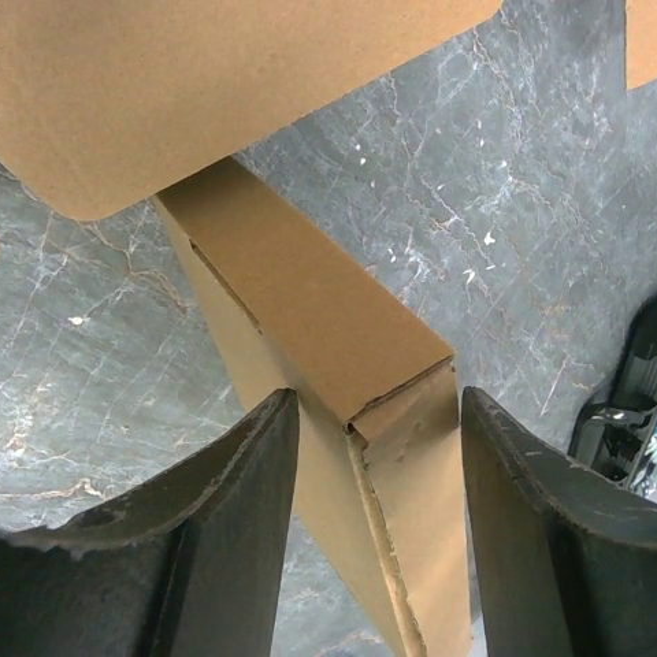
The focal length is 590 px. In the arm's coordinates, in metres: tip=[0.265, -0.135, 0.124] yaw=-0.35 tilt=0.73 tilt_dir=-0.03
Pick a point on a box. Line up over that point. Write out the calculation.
Box: pixel (111, 92)
Spot straight below the gripper: (376, 403)
Offset right in the image ~ -0.018 m
Offset up in the image ~ 0.061 m
Image right, in the arm's axes = (cos(yaw), sin(yaw)) = (cos(-0.35), sin(-0.35)) = (0.939, -0.343)
Image up, in the arm's axes = (-sin(yaw), cos(yaw)) = (0.343, 0.939)
Move = offset right * image right + offset up * image up = -0.018 * (0.939, -0.343) + 0.061 * (0.343, 0.939) = (0.004, 0.063) m
Target = tip + move = (0.265, -0.135) + (0.004, 0.063) = (0.269, -0.072) m
Distance to move = sqrt(0.004**2 + 0.063**2) = 0.063 m
Already lined up (within 0.02 m)? 0.063 >= 0.02, so no
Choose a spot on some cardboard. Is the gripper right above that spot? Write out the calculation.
Cardboard: pixel (316, 334)
Spot straight below the gripper: (376, 403)
Offset right in the image ~ -0.010 m
Offset up in the image ~ 0.022 m
Image right, in the arm's axes = (cos(yaw), sin(yaw)) = (cos(-0.35), sin(-0.35)) = (0.939, -0.343)
Image up, in the arm's axes = (-sin(yaw), cos(yaw)) = (0.343, 0.939)
Move = offset right * image right + offset up * image up = -0.010 * (0.939, -0.343) + 0.022 * (0.343, 0.939) = (-0.002, 0.024) m
Target = tip + move = (0.265, -0.135) + (-0.002, 0.024) = (0.263, -0.111) m
Distance to move = sqrt((-0.002)**2 + 0.024**2) = 0.024 m
Lined up (within 0.02 m)? 0.024 >= 0.02, so no
